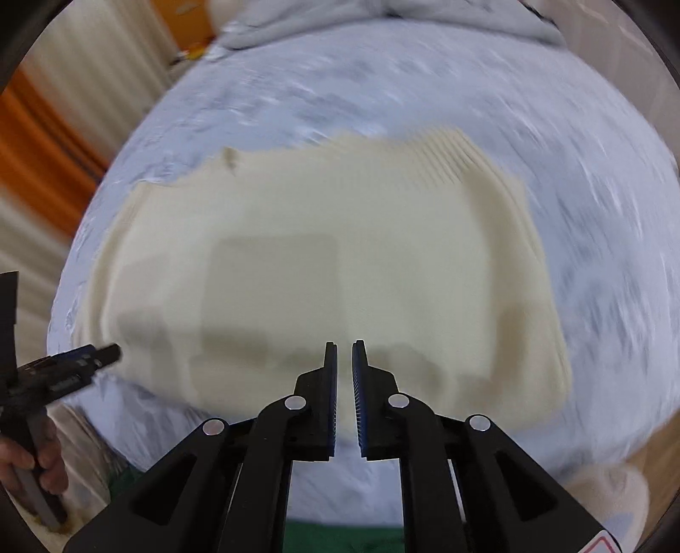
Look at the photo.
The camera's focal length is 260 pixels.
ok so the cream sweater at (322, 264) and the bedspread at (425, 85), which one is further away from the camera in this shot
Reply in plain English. Probably the bedspread.
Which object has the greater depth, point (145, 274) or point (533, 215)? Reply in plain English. Point (145, 274), I'd say.
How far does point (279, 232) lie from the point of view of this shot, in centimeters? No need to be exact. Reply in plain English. 22 centimeters or so.
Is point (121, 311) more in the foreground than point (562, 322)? no
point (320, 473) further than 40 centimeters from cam no
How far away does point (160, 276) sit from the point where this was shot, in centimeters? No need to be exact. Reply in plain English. Roughly 24 centimeters.
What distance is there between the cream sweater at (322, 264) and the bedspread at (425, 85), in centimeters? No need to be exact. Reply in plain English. My estimate is 35 centimeters.
